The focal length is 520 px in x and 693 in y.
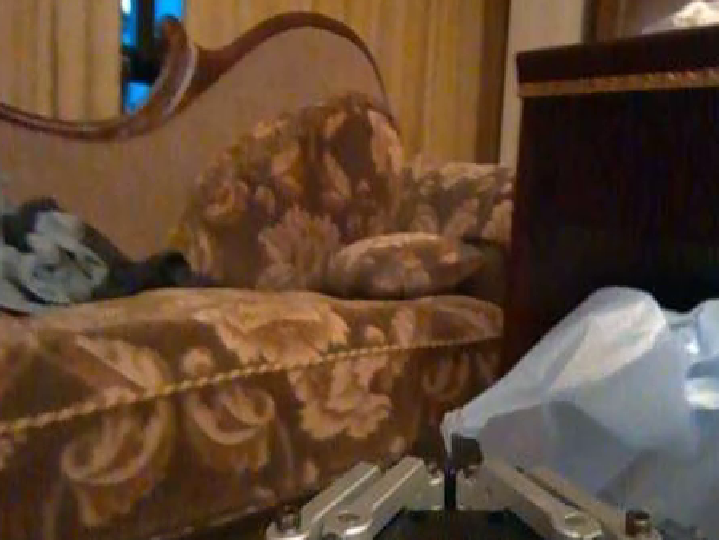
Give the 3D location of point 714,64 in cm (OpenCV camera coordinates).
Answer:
(36.8, -16.0, 50.1)

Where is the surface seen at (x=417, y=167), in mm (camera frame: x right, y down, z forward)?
(210, -277, 1875)

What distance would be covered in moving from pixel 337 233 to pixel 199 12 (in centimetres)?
113.3

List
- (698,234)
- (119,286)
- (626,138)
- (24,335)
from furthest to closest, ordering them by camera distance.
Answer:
(119,286)
(24,335)
(626,138)
(698,234)

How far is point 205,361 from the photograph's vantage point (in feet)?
2.69

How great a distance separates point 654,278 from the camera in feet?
2.01

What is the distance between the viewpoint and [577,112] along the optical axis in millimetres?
632

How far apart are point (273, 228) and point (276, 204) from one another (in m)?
0.06

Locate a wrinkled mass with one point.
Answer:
(650, 385)

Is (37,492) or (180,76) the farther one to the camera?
(180,76)

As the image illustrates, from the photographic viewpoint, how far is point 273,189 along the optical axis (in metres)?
1.53

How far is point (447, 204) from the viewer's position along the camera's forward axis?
5.390 feet

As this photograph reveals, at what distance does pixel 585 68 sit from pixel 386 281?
69.4 centimetres

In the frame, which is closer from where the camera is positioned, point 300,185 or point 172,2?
point 300,185

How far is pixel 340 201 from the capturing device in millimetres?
1665

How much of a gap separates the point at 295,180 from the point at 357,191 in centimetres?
22.3

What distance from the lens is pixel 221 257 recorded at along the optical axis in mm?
1427

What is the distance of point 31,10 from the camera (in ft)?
6.29
